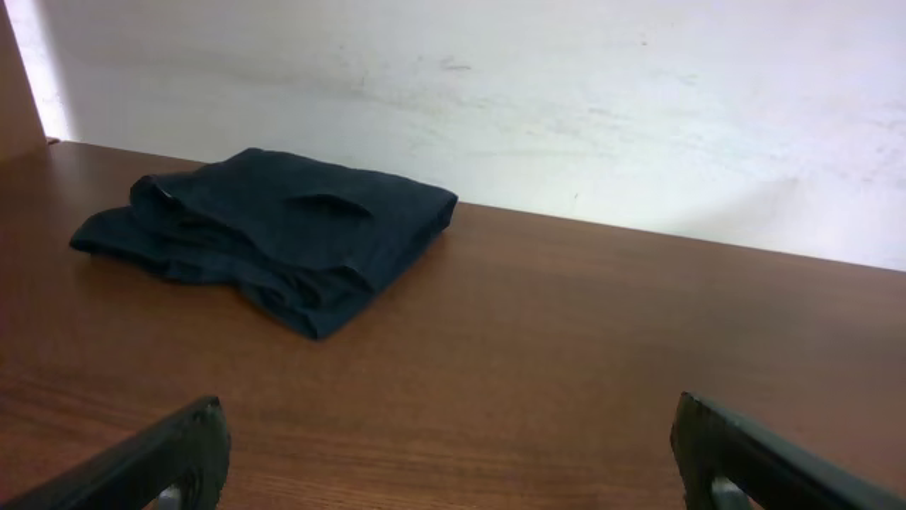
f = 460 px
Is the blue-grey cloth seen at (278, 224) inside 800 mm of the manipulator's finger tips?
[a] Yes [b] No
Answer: [a]
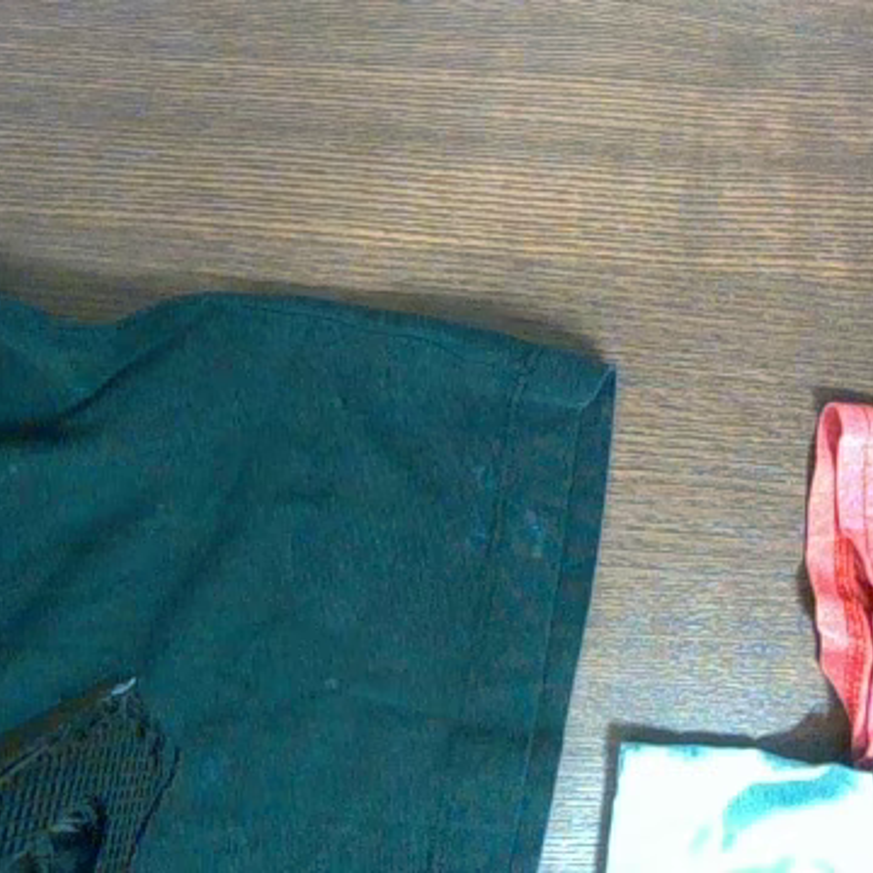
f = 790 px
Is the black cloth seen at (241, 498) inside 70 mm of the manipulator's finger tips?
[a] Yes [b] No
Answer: [b]
